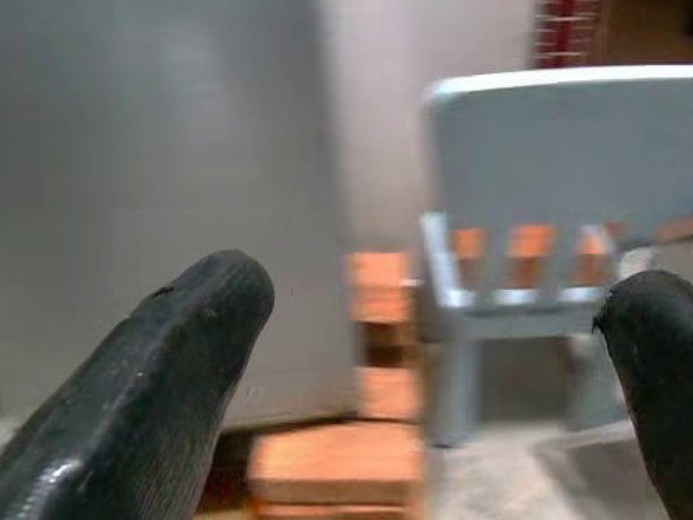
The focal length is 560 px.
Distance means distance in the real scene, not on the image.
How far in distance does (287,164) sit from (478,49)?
18.87 inches

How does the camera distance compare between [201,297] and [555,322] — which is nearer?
[201,297]

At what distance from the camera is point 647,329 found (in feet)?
0.277

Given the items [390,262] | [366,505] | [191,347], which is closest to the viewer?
[191,347]

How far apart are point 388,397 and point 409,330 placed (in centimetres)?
18.2

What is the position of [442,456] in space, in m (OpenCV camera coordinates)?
(0.160, 0.327, 0.912)

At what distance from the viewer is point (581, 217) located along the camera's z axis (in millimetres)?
638

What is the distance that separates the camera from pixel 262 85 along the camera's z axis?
47.5cm

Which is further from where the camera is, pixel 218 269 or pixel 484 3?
pixel 484 3

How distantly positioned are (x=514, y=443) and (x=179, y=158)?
0.714 metres

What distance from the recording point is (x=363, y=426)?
29.88 inches

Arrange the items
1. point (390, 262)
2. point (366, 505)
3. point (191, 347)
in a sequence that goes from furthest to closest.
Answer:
point (390, 262) → point (366, 505) → point (191, 347)

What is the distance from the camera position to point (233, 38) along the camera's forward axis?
45.0 cm

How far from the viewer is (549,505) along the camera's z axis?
32.52 inches

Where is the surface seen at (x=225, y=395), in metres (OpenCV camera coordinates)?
(-0.019, 0.021, 0.088)

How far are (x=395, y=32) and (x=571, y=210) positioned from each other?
39.8 cm

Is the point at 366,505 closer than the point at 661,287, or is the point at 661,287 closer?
the point at 661,287

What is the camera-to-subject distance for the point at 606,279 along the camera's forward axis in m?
0.731

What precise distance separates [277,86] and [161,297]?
425 millimetres

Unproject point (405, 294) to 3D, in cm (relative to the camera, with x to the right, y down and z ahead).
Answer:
(10.2, 5.9, 95.4)

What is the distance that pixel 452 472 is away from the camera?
890mm

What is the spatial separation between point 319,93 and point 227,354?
0.429 metres

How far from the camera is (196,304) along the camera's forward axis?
0.079m
